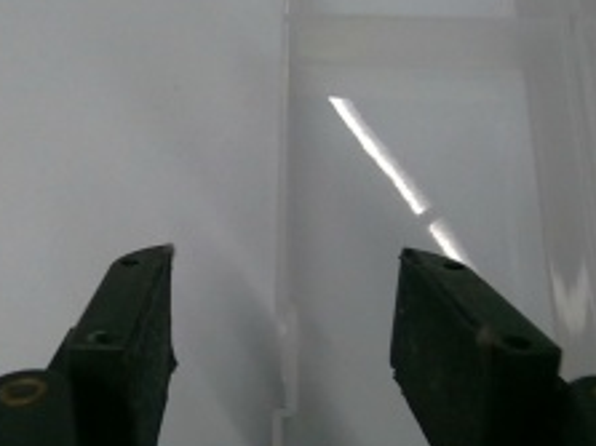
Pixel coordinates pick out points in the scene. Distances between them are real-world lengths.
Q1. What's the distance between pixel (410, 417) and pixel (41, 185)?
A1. approximately 11.2 cm

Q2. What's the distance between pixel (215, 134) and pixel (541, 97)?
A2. approximately 9.2 cm

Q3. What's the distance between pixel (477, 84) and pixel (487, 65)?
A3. approximately 0.7 cm

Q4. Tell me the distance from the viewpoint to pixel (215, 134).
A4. approximately 16.0 cm

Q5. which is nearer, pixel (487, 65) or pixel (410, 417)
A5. pixel (410, 417)

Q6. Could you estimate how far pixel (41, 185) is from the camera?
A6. approximately 15.1 cm

